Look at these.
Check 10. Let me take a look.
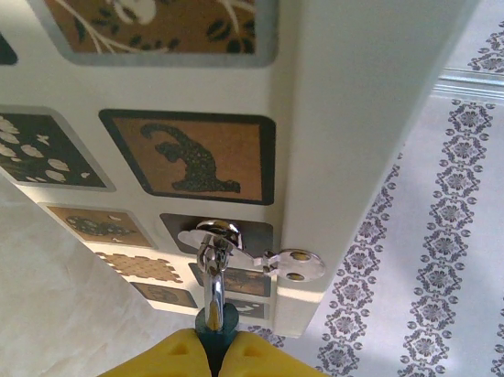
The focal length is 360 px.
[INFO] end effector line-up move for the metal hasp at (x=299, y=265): right 2.3 cm and up 1.8 cm
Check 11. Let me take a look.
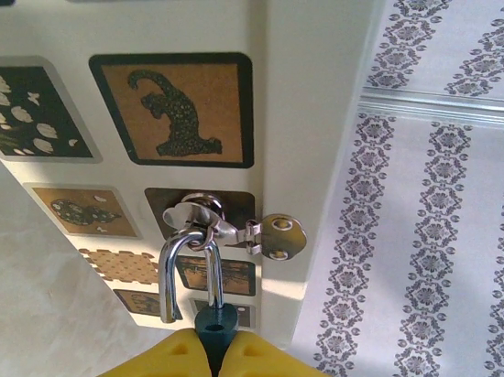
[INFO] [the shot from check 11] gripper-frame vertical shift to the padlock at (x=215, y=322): up 1.0 cm
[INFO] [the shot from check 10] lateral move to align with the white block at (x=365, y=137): right 2.2 cm
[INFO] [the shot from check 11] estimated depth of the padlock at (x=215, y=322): 9.0 cm
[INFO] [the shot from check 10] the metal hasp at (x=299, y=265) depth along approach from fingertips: 1.5 cm
